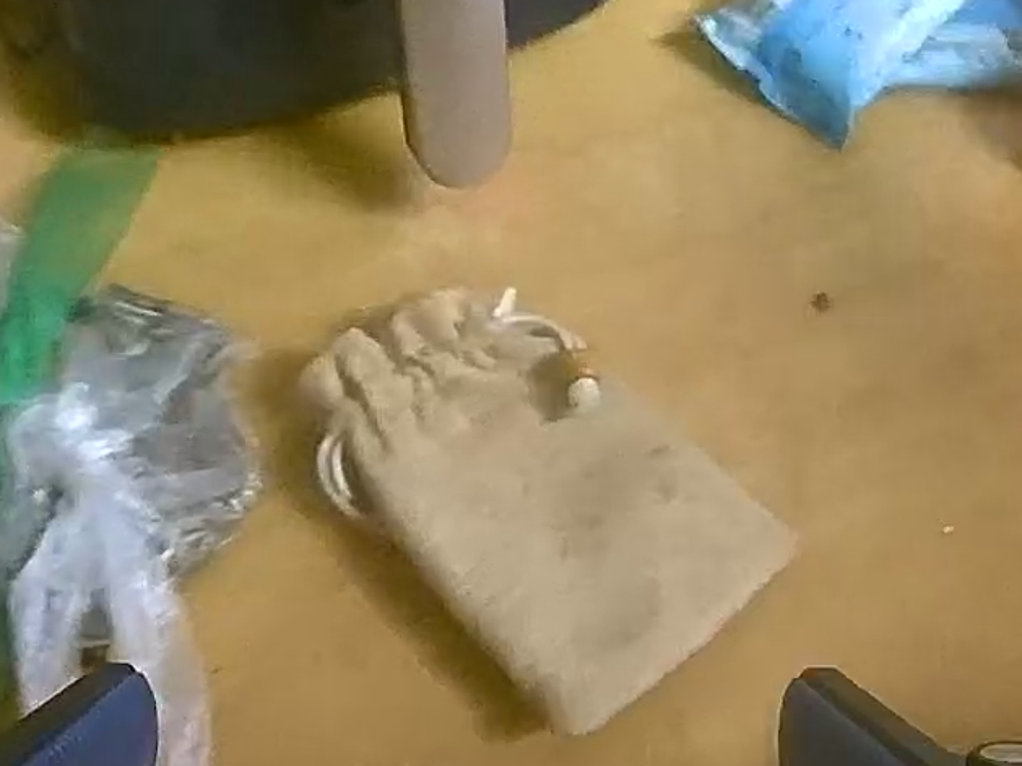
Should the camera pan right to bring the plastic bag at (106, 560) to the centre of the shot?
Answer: no
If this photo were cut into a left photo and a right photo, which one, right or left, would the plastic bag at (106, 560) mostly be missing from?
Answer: right
